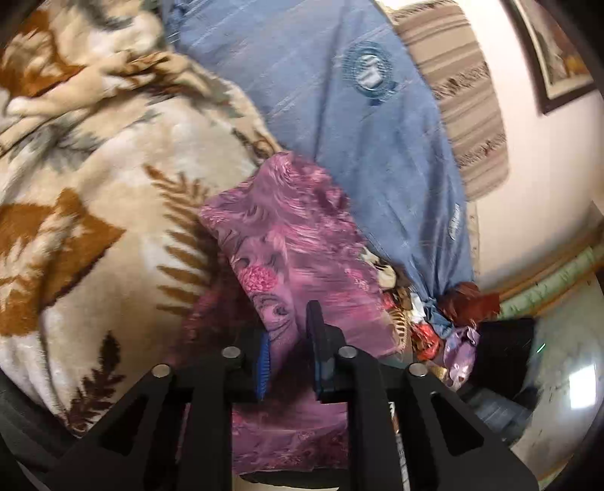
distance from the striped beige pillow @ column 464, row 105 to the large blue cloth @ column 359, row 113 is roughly 40.6 centimetres
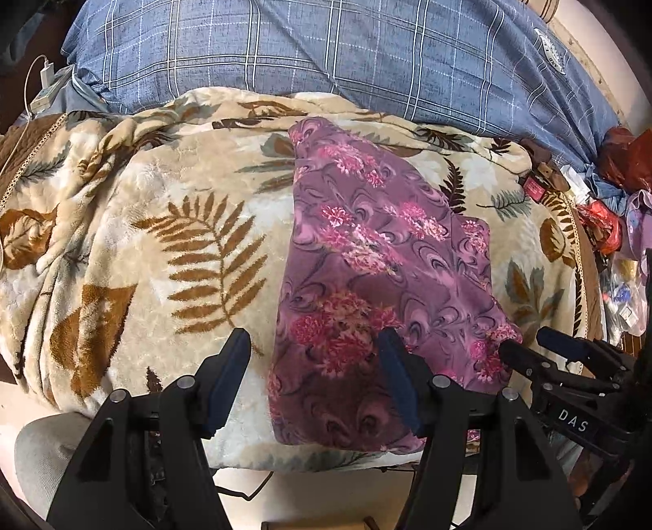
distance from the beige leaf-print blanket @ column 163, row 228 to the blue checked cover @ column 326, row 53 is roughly 36.4 centimetres
